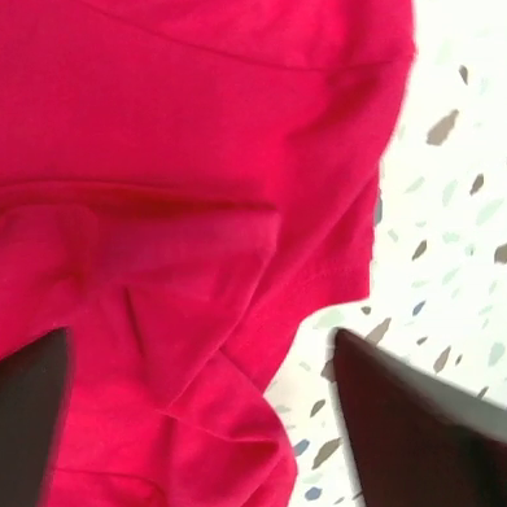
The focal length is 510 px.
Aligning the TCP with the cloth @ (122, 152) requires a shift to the left.
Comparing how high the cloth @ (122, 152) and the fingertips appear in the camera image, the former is higher.
